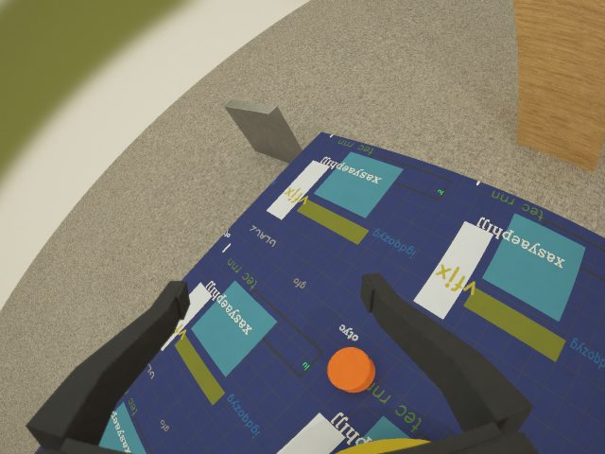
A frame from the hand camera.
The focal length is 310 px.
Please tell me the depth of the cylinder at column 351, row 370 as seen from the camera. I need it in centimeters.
29.2 centimeters.

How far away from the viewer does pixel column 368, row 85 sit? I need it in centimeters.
214.2 centimeters.

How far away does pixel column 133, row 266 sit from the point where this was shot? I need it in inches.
79.9 inches.

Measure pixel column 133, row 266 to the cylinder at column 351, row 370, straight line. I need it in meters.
2.162 meters.

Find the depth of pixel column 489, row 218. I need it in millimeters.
354 millimeters.

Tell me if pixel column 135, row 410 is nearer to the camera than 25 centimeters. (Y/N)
N.

